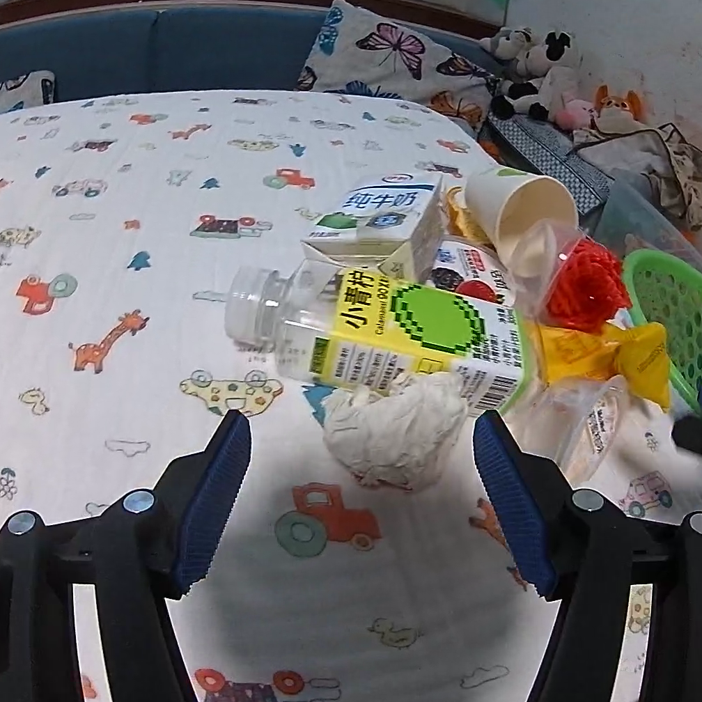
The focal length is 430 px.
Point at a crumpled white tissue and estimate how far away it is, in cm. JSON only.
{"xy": [395, 434], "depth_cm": 15.8}
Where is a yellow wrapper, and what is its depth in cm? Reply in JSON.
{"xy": [618, 358], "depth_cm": 20.4}
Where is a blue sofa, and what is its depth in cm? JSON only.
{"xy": [152, 51], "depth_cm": 96.9}
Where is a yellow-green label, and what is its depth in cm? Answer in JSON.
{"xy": [381, 330], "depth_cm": 19.6}
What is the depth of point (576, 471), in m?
0.186
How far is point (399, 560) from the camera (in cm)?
16.2
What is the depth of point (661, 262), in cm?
42.2
